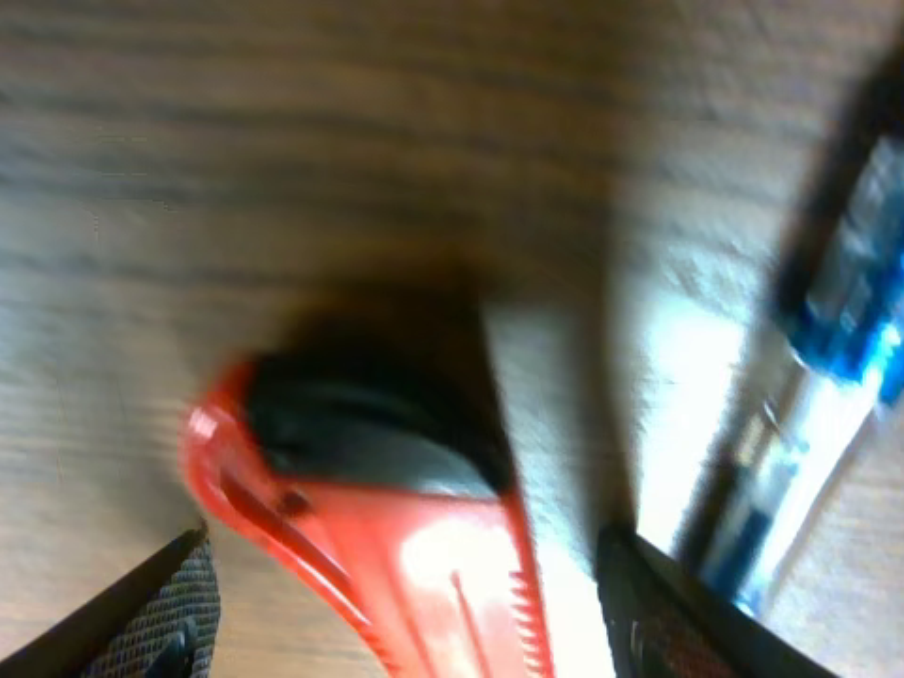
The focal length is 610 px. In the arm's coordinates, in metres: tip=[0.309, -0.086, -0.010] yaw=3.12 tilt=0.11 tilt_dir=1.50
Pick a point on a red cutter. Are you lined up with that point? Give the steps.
Red cutter: at (437, 537)
Spot straight below the gripper: (411, 561)
Gap right in the picture ≈ 0.004 m
Gap up in the picture ≈ 0.015 m
Picture right, in the arm's axes = (cos(yaw), sin(yaw)) = (cos(3.12), sin(3.12)) = (-1.000, 0.022)
Picture up, in the arm's axes = (-sin(yaw), cos(yaw)) = (-0.022, -1.000)
Move = gap right × picture right + gap up × picture up = 0.004 × (-1.000, 0.022) + 0.015 × (-0.022, -1.000) = (-0.004, -0.015) m
New position = tip + move = (0.309, -0.086) + (-0.004, -0.015) = (0.305, -0.101) m
Length of the move = √((-0.004)² + (-0.015)²) = 0.016 m
Lined up (within 0.02 m)? 0.016 < 0.02, so yes
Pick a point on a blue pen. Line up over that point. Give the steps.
Blue pen: at (842, 322)
Spot straight below the gripper: (411, 561)
Gap right in the picture ≈ 0.047 m
Gap up in the picture ≈ 0.046 m
Picture right, in the arm's axes = (cos(yaw), sin(yaw)) = (cos(3.12), sin(3.12)) = (-1.000, 0.022)
Picture up, in the arm's axes = (-sin(yaw), cos(yaw)) = (-0.022, -1.000)
Move = gap right × picture right + gap up × picture up = 0.047 × (-1.000, 0.022) + 0.046 × (-0.022, -1.000) = (-0.048, -0.045) m
New position = tip + move = (0.309, -0.086) + (-0.048, -0.045) = (0.261, -0.131) m
Length of the move = √((-0.048)² + (-0.045)²) = 0.066 m
Already lined up (within 0.02 m)? 0.066 ≥ 0.02, so no
